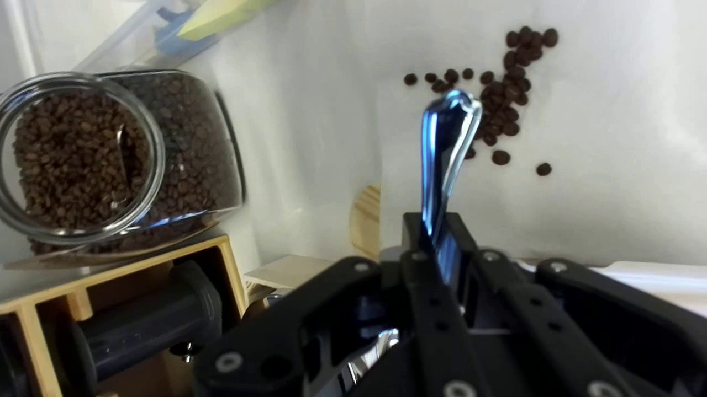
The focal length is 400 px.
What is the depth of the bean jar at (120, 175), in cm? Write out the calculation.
Real size ~ 15.6 cm
Edges: (118, 72), (122, 257)
Apparent size = sqrt((122 - 118)**2 + (257 - 72)**2) = 185 px
Depth = focal length * real size / apparent size = 400 * 15.6 / 185 = 33.7 cm
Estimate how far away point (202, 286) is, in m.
0.434
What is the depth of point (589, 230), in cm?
24.5
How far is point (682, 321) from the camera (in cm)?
9.7
